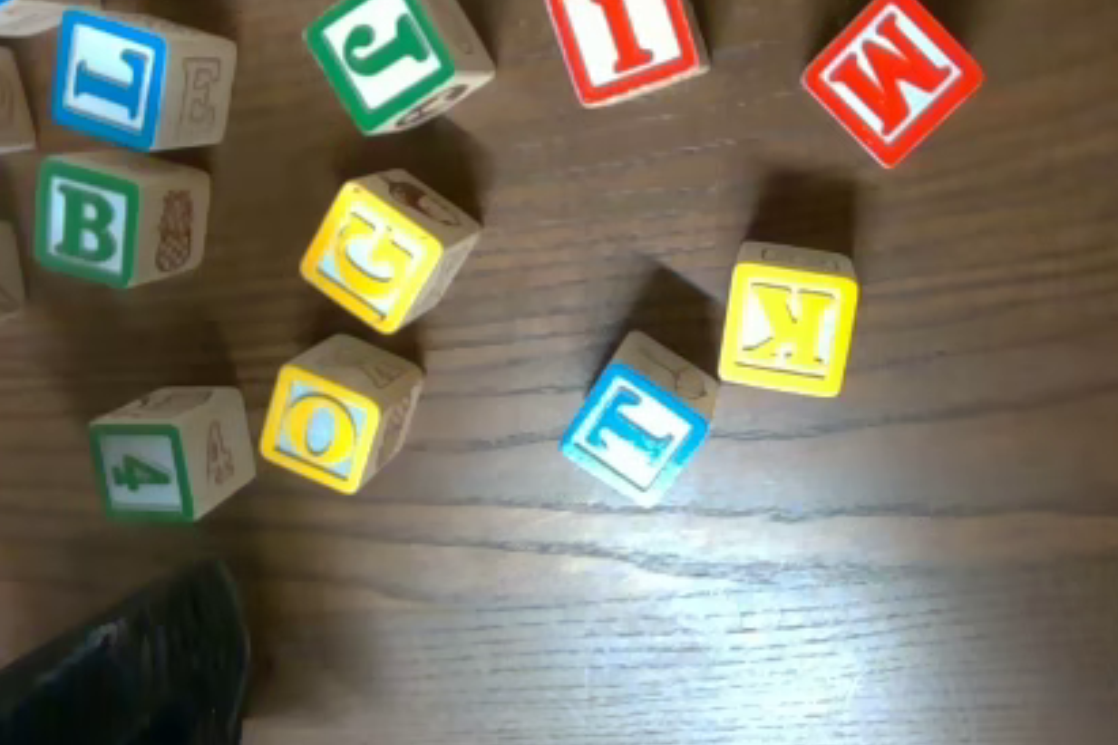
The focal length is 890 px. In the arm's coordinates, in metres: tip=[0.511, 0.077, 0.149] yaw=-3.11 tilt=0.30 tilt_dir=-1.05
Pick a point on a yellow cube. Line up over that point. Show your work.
Yellow cube: at (795, 289)
Spot straight below the gripper: (738, 342)
Error right in the image ≈ 0.013 m
Error up in the image ≈ 0.014 m
Image right, in the arm's axes = (cos(yaw), sin(yaw)) = (cos(-3.11), sin(-3.11)) = (-1.000, -0.032)
Image up, in the arm's axes = (-sin(yaw), cos(yaw)) = (0.032, -1.000)
Move = error right × image right + error up × image up = 0.013 × (-1.000, -0.032) + 0.014 × (0.032, -1.000) = (-0.013, -0.014) m
New position = tip + move = (0.511, 0.077) + (-0.013, -0.014) = (0.498, 0.063) m
Distance to move = √((-0.013)² + (-0.014)²) = 0.019 m
Lined up to begin with (within 0.02 m)? 0.019 < 0.02, so yes
